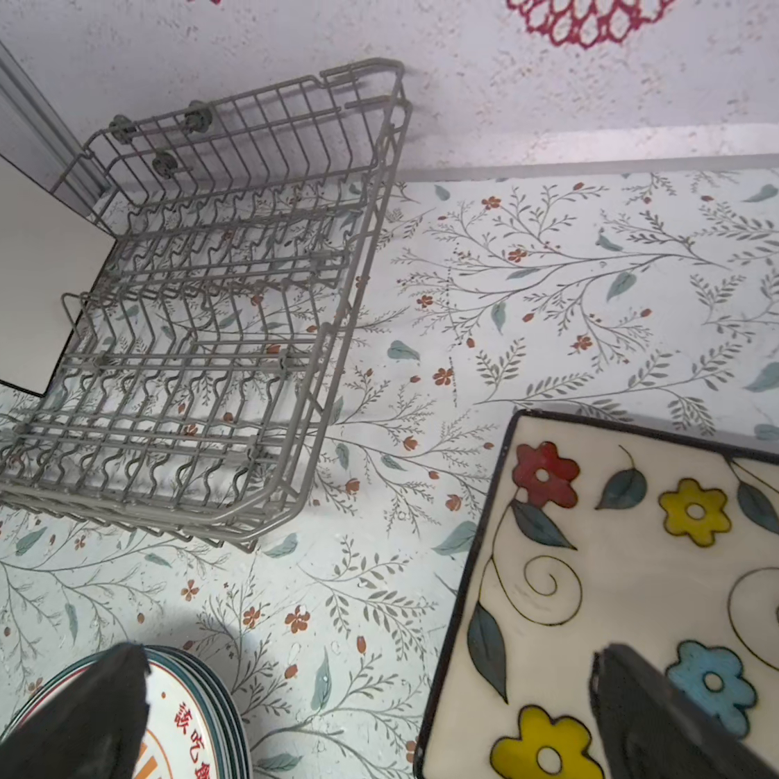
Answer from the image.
nearest fingertip candidate the dish rack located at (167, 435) vs the flowered cream square plate located at (774, 574):
The flowered cream square plate
